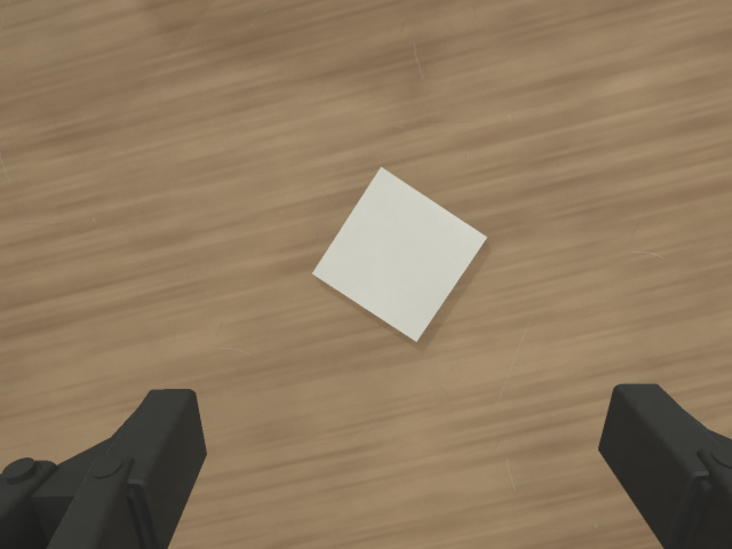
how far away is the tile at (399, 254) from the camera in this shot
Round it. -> 0.21 m
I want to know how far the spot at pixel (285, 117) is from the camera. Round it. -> 0.21 m
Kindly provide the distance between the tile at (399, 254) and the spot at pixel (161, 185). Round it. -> 0.12 m
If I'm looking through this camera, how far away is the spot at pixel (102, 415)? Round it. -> 0.22 m
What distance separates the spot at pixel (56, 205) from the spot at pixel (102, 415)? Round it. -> 0.11 m
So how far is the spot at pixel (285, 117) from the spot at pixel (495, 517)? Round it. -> 0.22 m
